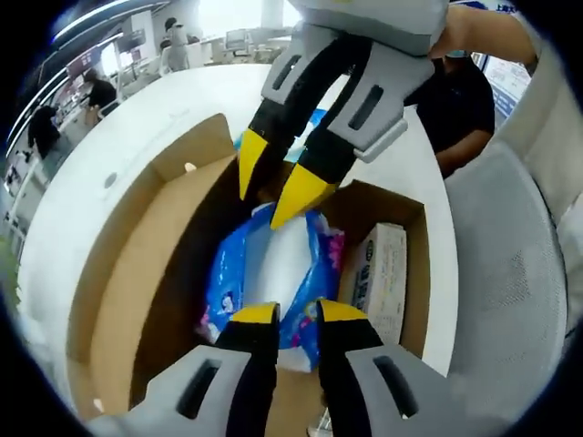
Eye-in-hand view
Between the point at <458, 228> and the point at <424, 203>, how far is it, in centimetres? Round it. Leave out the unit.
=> 9
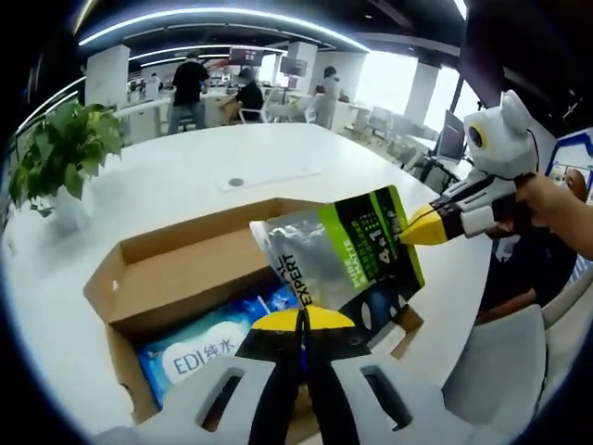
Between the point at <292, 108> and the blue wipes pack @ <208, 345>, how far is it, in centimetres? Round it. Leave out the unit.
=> 323
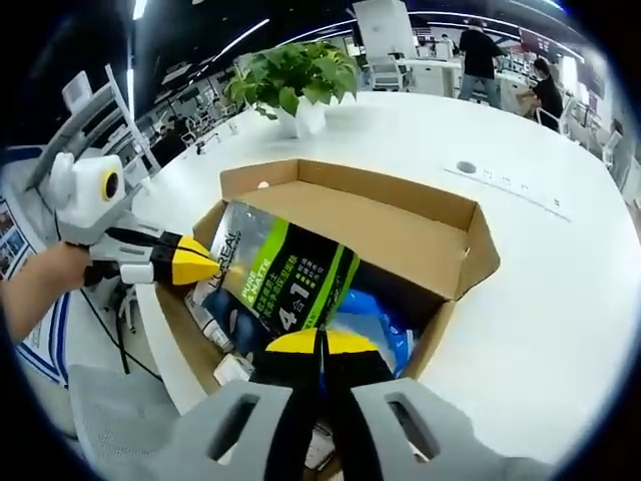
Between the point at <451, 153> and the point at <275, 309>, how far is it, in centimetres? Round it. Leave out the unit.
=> 43
